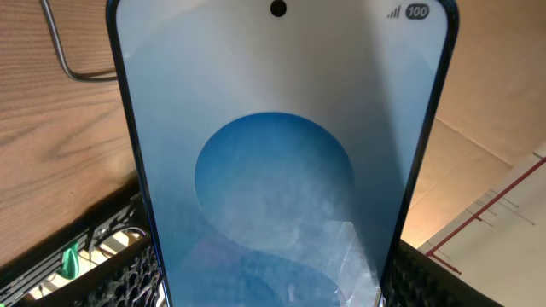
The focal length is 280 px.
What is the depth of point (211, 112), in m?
0.072
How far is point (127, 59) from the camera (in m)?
0.067
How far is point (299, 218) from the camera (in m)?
0.085
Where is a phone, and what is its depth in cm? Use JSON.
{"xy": [281, 89], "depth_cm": 6.9}
